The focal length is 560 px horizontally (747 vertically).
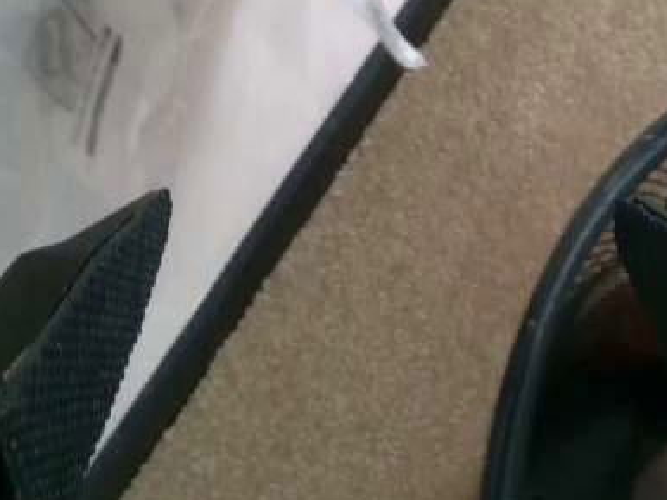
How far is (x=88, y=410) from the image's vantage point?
0.311ft

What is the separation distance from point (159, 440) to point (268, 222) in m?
0.159

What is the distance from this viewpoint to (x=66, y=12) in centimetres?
18.7

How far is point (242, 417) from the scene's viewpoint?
0.451 meters

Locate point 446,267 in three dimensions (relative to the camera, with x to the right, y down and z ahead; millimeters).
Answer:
(91, 10, 444)

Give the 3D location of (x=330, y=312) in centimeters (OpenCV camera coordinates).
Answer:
(-0.1, 3.7, 45.5)

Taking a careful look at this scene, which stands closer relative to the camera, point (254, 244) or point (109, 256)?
point (109, 256)

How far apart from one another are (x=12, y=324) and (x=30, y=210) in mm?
124

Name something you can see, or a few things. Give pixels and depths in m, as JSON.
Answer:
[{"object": "black baseboard", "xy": [317, 161], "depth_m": 0.443}]

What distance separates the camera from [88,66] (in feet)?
0.664

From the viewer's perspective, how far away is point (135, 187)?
0.238m

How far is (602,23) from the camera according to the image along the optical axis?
459mm

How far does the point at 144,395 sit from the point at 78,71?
10.26 inches

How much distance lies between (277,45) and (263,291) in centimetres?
17.3

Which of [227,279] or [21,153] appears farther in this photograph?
[227,279]

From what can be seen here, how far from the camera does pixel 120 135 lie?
225 mm

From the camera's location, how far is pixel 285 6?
33.9cm

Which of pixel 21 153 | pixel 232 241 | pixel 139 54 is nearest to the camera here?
pixel 21 153
